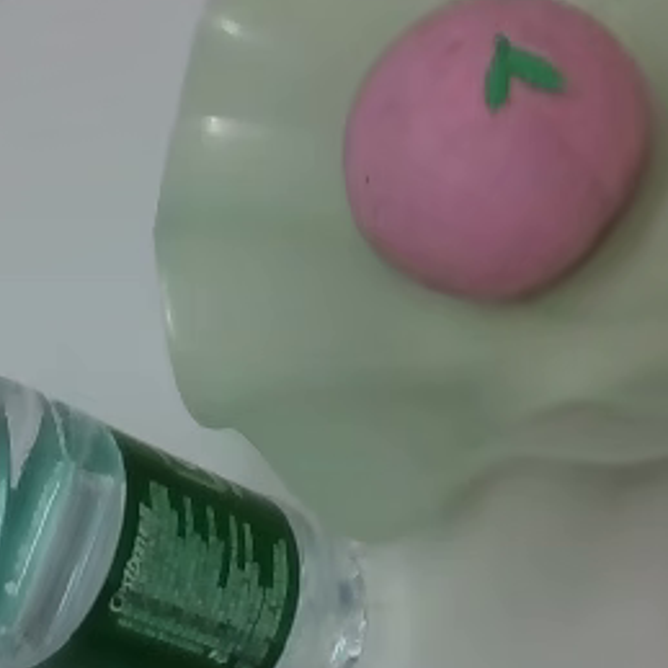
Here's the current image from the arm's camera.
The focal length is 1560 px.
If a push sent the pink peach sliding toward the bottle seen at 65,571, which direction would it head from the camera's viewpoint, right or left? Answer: Left.
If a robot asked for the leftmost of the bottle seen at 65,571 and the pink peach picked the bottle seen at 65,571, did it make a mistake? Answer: No.
